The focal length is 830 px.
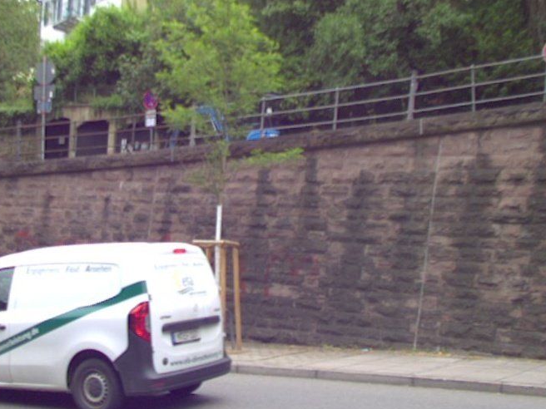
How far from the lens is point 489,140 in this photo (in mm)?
14599

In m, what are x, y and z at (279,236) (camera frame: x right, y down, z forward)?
(0.10, 0.60, 15.93)

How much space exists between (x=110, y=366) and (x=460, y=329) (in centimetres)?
745

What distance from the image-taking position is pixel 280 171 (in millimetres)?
16224

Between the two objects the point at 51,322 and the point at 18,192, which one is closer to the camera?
the point at 51,322

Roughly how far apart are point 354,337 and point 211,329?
674 centimetres

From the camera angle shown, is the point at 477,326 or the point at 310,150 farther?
the point at 310,150

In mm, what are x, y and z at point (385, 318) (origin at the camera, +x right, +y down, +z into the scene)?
(1923, 1945, 14703)

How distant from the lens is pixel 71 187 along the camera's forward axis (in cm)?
1799

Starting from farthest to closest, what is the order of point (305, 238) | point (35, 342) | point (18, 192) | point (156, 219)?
point (18, 192), point (156, 219), point (305, 238), point (35, 342)

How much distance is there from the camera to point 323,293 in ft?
50.2

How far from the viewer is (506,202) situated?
14185 millimetres

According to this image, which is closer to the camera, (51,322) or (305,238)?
(51,322)

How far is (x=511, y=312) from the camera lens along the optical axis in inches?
539

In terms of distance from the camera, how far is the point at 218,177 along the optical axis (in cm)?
1415

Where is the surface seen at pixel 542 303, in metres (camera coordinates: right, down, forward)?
(4.14, 1.54, 13.54)

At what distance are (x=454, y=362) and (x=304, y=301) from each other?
3635mm

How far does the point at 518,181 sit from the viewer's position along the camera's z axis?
14169mm

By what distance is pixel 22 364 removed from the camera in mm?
8811

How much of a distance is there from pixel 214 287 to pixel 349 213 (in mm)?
7057

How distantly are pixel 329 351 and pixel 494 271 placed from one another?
2.93m

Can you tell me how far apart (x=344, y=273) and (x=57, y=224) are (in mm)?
6614

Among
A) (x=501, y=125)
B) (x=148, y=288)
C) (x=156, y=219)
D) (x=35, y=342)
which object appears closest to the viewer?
(x=148, y=288)
